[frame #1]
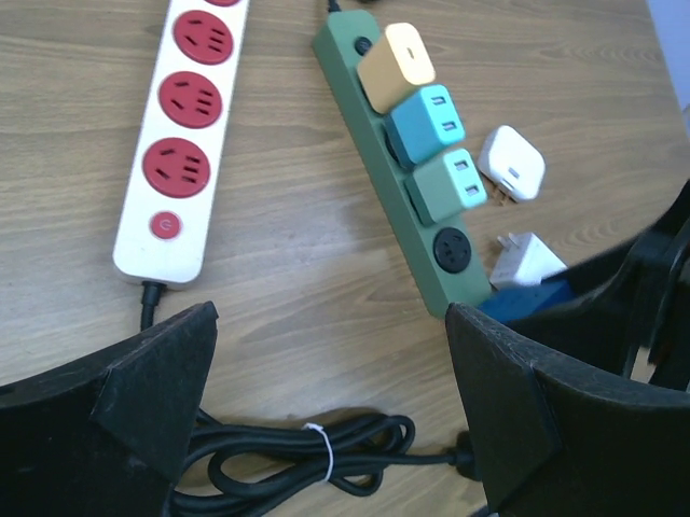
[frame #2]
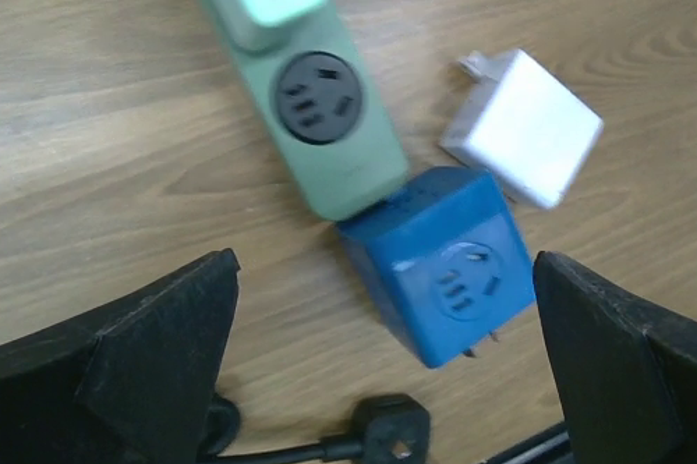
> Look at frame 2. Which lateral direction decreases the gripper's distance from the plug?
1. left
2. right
2
